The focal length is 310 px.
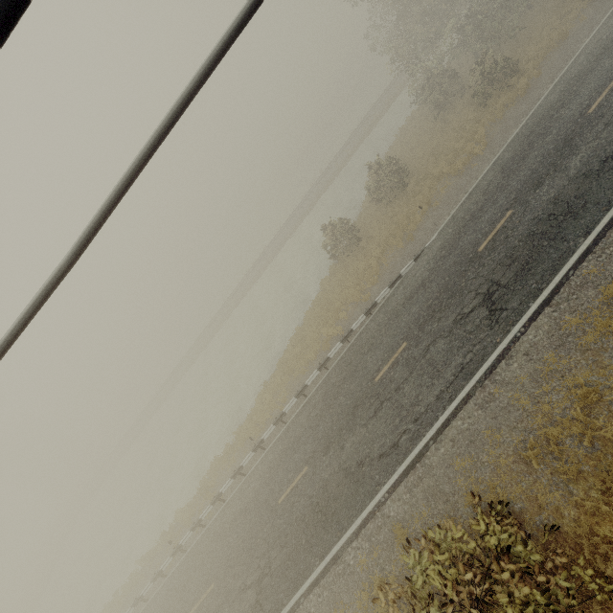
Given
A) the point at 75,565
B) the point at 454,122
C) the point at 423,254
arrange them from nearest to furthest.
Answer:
the point at 423,254
the point at 454,122
the point at 75,565

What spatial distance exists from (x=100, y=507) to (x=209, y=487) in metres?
34.8

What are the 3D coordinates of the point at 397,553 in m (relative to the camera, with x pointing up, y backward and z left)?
(-7.71, -9.59, -2.86)

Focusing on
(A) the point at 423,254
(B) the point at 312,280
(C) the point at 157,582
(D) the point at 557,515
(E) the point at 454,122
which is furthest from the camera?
(B) the point at 312,280

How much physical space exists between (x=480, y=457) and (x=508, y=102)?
20.7 m

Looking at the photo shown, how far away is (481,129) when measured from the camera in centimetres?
1853

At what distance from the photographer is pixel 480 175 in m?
17.0

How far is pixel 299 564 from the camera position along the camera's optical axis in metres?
11.8

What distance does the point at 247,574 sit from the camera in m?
13.5

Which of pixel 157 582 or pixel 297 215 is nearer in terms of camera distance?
pixel 157 582

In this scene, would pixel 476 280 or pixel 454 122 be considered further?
pixel 454 122

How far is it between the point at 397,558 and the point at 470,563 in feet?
15.0

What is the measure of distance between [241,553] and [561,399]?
48.8 feet

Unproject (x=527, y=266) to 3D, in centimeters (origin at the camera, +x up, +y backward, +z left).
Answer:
(148, -1142, -823)

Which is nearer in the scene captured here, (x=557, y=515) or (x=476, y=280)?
(x=557, y=515)

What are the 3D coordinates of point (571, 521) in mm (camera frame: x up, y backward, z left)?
(-5070, -7227, -6244)

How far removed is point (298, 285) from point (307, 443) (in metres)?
17.8

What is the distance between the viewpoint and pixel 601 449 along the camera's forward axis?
7.46m

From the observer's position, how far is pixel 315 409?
1634 centimetres
